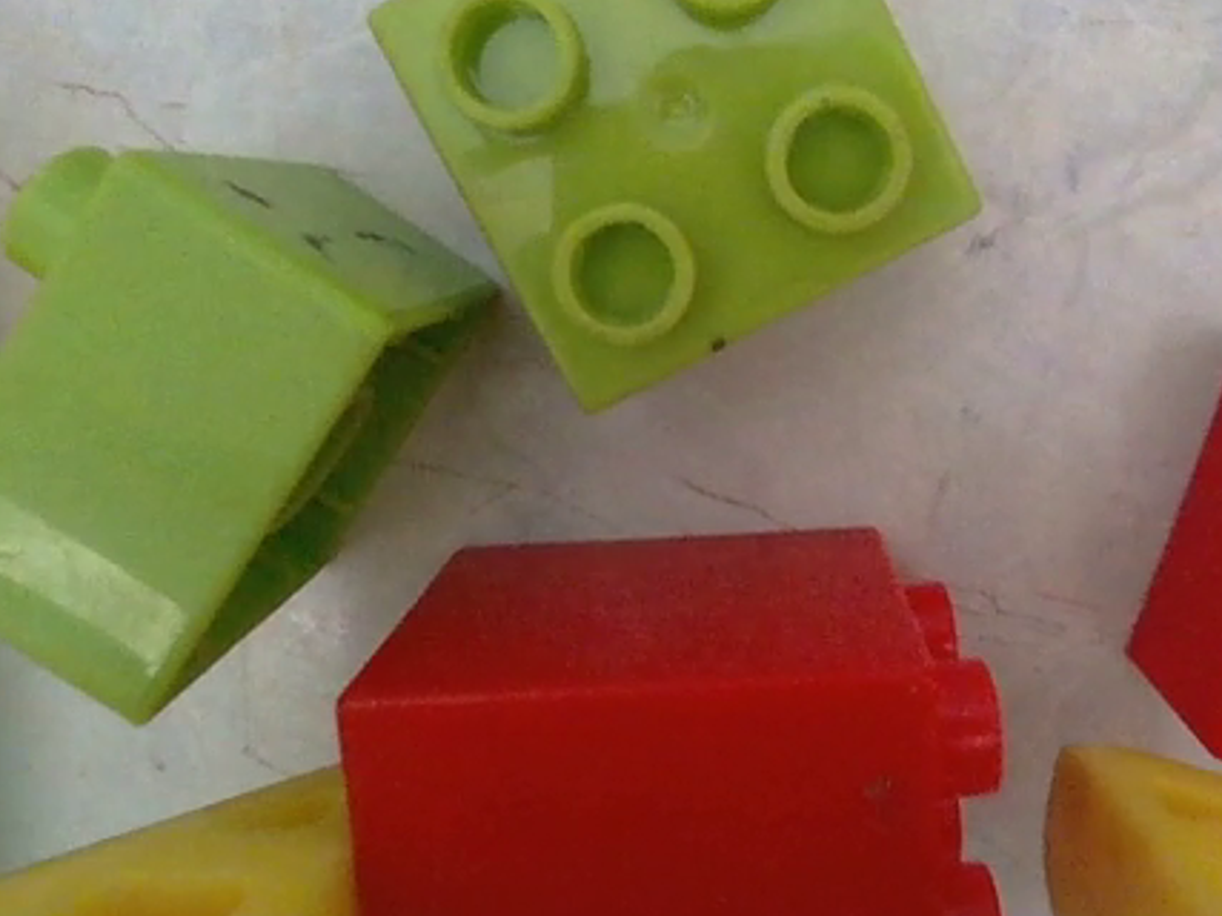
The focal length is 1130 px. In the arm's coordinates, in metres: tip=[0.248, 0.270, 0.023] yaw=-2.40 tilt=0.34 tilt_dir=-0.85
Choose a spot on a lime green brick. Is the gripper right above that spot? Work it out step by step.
Lime green brick: pixel (671, 101)
Going straight down, the gripper lands at: (743, 808)
Gap right in the picture: about -0.004 m
Gap up in the picture: about 0.056 m
Picture right, in the arm's axes = (cos(yaw), sin(yaw)) = (cos(-2.40), sin(-2.40)) = (-0.737, -0.675)
Picture up, in the arm's axes = (-sin(yaw), cos(yaw)) = (0.675, -0.737)
Move = gap right * picture right + gap up * picture up = -0.004 * (-0.737, -0.675) + 0.056 * (0.675, -0.737) = (0.041, -0.039) m
New position = tip + move = (0.248, 0.270) + (0.041, -0.039) = (0.289, 0.231) m
Length of the move = sqrt(0.041^2 + (-0.039)^2) = 0.057 m
Lined up (within 0.02 m)? 0.057 >= 0.02, so no
